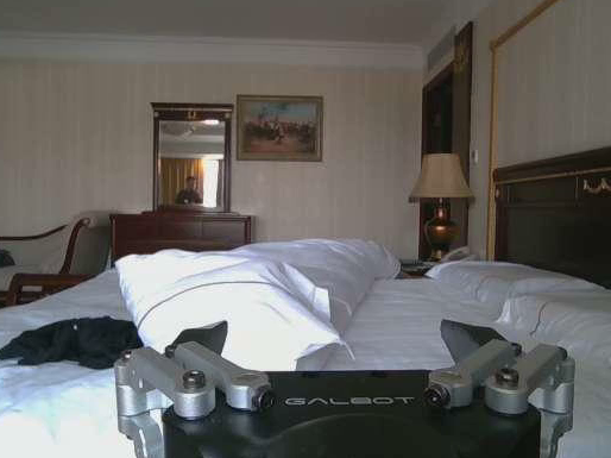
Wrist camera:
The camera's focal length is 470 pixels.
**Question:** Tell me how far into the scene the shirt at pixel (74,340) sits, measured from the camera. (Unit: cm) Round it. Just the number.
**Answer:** 98

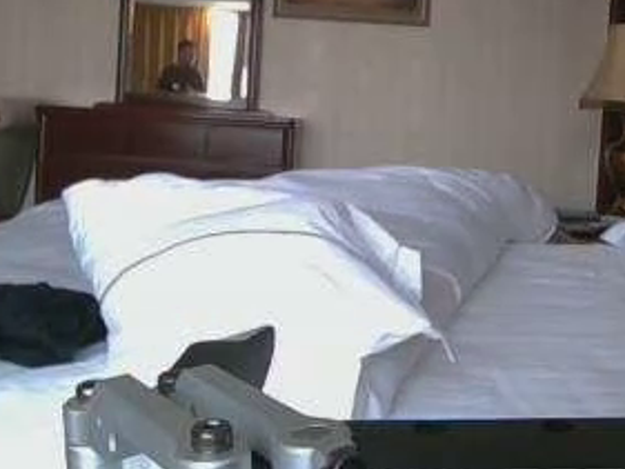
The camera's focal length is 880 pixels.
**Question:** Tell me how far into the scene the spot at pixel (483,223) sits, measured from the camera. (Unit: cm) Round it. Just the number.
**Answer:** 191

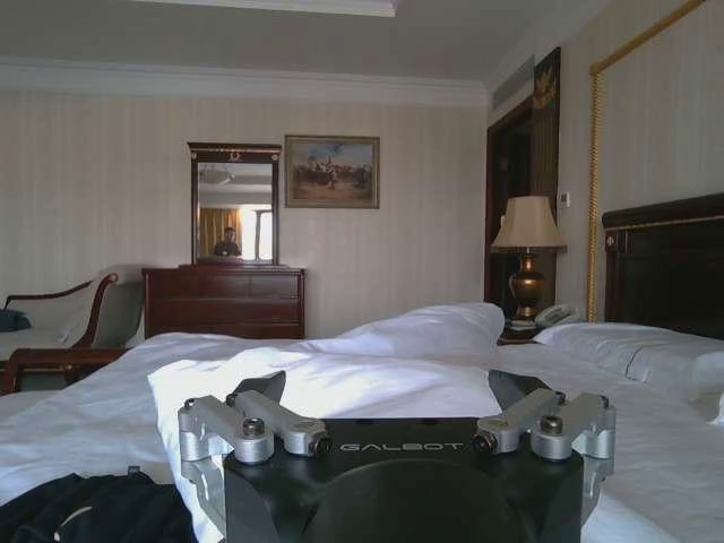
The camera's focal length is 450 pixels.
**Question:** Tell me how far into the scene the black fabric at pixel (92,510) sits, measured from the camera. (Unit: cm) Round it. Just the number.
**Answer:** 47

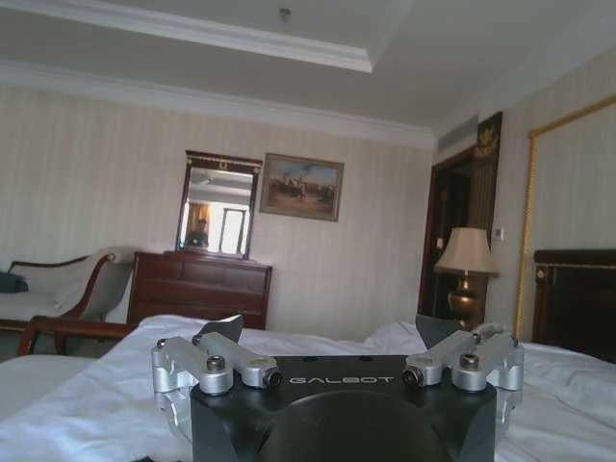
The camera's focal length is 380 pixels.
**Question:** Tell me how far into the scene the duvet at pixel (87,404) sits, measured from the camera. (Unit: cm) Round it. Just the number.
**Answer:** 81

